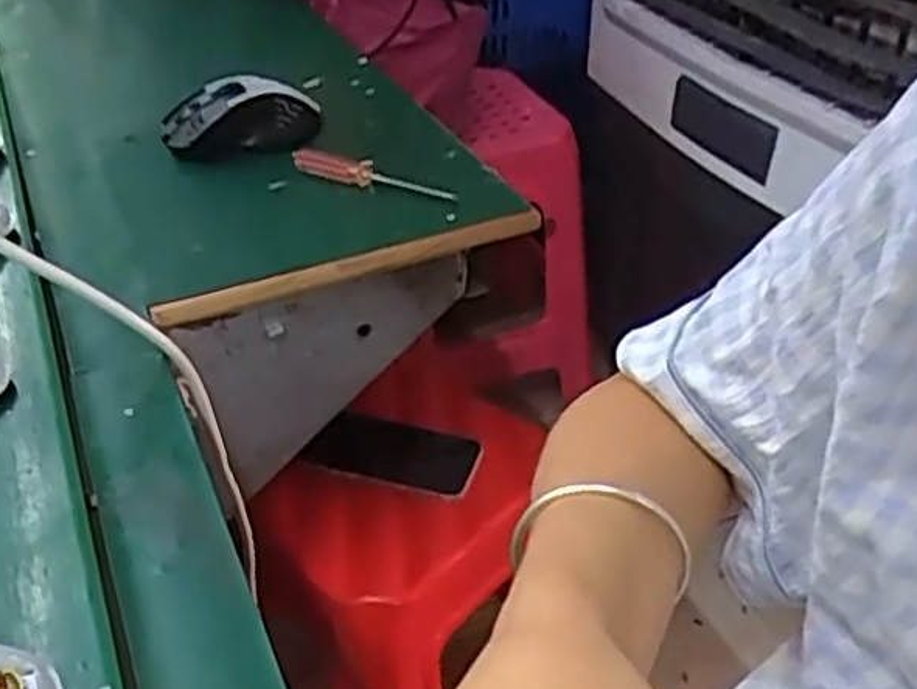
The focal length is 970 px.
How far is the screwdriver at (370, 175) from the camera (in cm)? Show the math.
Edge pixels: (293, 164), (455, 193)
Real span across the view ≈ 10.9 cm
Span in pixels = √((455 − 293)² + (193 − 164)²) = 165 px
Depth = focal length × real span / span in pixels = 970 × 10.9 / 165 = 64.1 cm
